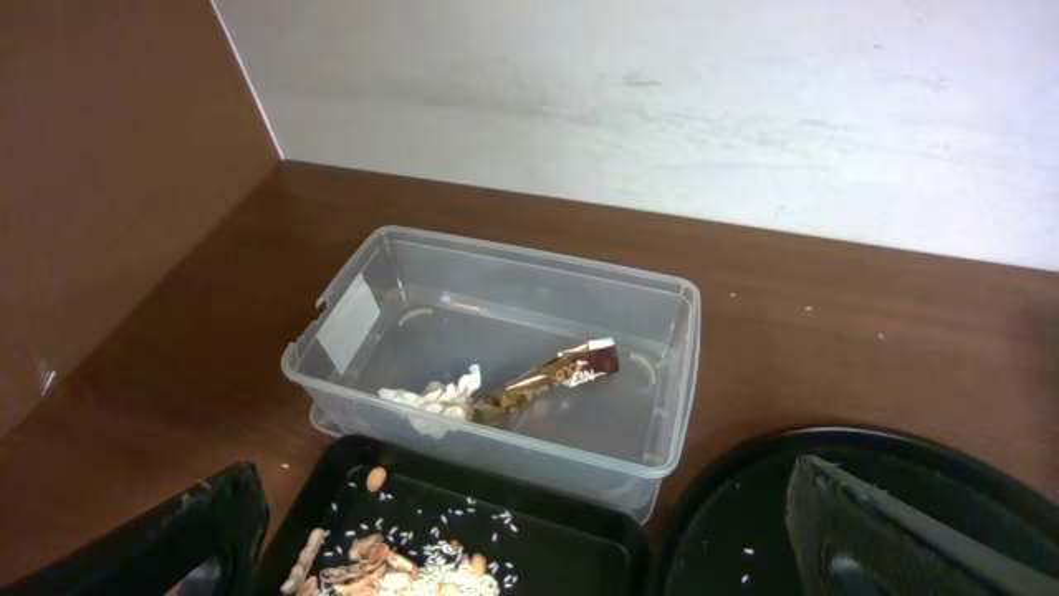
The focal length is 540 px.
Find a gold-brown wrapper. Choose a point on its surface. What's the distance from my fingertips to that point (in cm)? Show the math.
Where the fingertips would meet: at (525, 489), depth ≈ 9.5 cm
Gold-brown wrapper: at (583, 363), depth ≈ 49.9 cm
Forward = object depth − fingertip depth = 49.9 − 9.5 = 40.4 cm
Right of the fingertips ≈ 5.0 cm
Down from the fingertips ≈ 2.6 cm
Straight-line distance = √(forward² + right² + down²) = √(40.4² + 5.0² + 2.6²) = 40.8 cm
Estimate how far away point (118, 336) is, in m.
0.59
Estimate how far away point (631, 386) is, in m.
0.51
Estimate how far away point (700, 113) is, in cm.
57.9
